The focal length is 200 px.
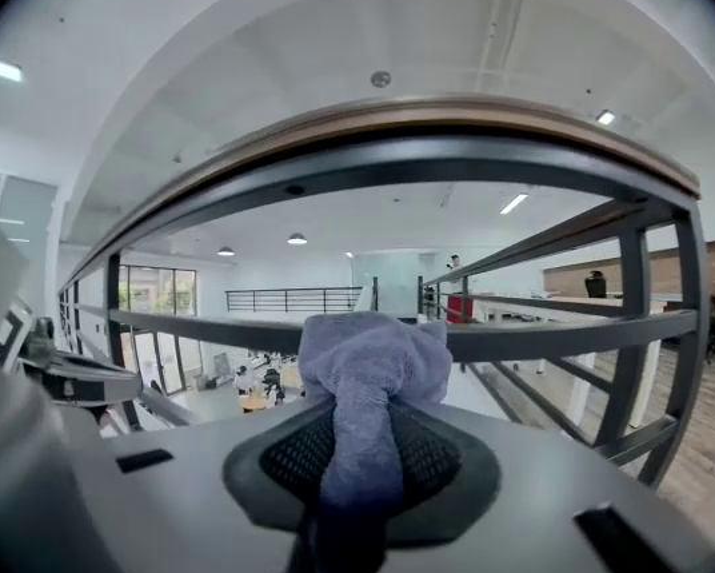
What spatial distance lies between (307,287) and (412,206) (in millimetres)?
4587

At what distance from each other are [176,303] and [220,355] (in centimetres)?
274.0

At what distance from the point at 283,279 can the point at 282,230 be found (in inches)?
73.13

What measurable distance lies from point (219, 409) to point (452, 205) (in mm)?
9748

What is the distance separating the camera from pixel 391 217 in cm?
638.8

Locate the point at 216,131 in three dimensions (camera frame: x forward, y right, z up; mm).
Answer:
(2656, -2473, 2758)

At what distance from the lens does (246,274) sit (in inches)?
307.89

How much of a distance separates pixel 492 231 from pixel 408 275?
3.472 metres

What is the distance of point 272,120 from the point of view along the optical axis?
8.885 feet

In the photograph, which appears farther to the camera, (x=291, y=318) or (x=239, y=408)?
(x=291, y=318)

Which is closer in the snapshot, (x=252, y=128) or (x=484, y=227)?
(x=252, y=128)

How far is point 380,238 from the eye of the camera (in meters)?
6.523

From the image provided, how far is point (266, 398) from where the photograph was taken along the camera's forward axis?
4293 millimetres

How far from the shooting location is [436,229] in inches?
239.09

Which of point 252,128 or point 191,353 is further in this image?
point 191,353

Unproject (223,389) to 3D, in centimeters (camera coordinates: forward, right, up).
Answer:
(623.9, -506.6, -380.7)

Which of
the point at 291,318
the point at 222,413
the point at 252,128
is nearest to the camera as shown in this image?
the point at 252,128

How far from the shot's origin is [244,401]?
14.552 feet

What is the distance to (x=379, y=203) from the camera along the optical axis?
6259 millimetres

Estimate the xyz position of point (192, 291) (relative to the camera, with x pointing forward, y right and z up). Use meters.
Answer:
(6.547, -6.356, -0.141)

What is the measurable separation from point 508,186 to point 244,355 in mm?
11722

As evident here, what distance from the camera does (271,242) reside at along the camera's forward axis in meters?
7.364

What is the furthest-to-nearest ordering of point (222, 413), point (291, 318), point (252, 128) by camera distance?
point (291, 318)
point (222, 413)
point (252, 128)
